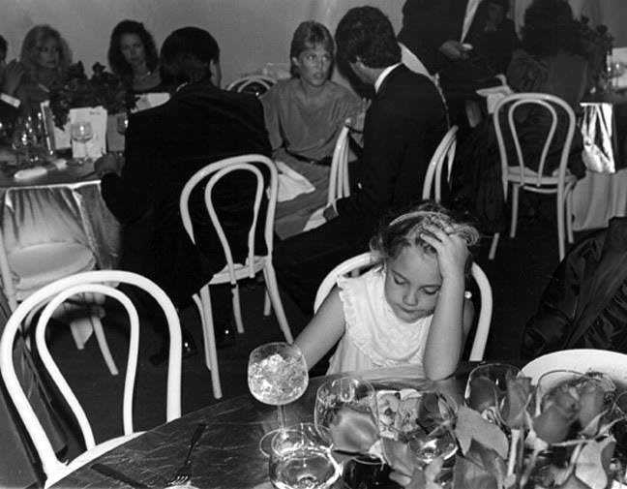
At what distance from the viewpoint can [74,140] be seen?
3.40 m

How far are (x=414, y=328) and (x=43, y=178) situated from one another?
6.35 ft

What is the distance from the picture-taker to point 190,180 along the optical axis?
2748 mm

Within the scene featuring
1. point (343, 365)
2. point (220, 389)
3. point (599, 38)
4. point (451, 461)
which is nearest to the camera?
point (451, 461)

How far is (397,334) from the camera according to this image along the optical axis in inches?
71.4

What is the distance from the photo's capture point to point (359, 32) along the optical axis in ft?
10.6

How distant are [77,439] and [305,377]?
1.55 metres

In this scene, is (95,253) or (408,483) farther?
(95,253)

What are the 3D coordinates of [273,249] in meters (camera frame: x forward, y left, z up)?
(3.04, 0.15, -0.02)

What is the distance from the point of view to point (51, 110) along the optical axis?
360 cm

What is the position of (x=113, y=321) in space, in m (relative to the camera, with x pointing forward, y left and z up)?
(3.66, 0.92, -0.35)

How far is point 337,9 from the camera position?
5754mm

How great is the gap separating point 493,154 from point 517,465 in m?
3.86

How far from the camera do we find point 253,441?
1.29 meters

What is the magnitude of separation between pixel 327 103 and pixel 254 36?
6.65 feet

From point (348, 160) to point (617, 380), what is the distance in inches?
131

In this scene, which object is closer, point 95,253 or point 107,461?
point 107,461

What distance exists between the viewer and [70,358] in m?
3.34

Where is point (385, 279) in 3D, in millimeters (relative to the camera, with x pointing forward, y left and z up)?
(1817, -164, -79)

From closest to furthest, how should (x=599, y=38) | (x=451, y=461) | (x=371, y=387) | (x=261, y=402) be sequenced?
(x=451, y=461) → (x=371, y=387) → (x=261, y=402) → (x=599, y=38)

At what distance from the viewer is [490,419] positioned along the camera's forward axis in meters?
0.94

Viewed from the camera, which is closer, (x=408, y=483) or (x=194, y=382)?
(x=408, y=483)

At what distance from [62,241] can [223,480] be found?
7.55 feet
